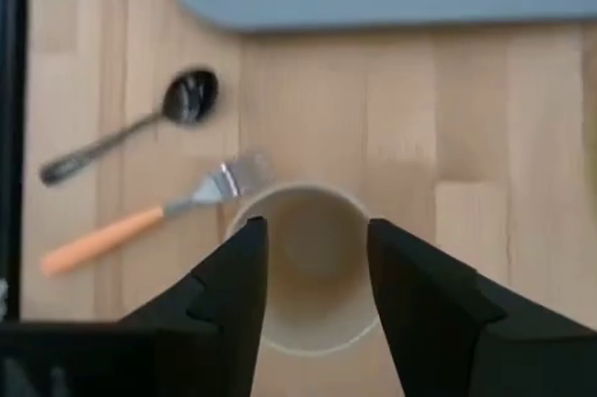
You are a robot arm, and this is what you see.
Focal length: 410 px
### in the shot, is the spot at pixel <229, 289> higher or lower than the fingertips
Lower

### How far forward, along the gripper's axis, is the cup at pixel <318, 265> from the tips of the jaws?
Approximately 13.1cm

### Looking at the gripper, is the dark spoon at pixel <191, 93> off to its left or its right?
Left

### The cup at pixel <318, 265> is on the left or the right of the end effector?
Right

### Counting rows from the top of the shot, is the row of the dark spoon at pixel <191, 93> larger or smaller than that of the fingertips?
Smaller

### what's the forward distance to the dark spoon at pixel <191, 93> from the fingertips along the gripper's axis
Approximately 20.2cm

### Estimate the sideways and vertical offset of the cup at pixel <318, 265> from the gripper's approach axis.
Right: 1.6cm / down: 9.5cm

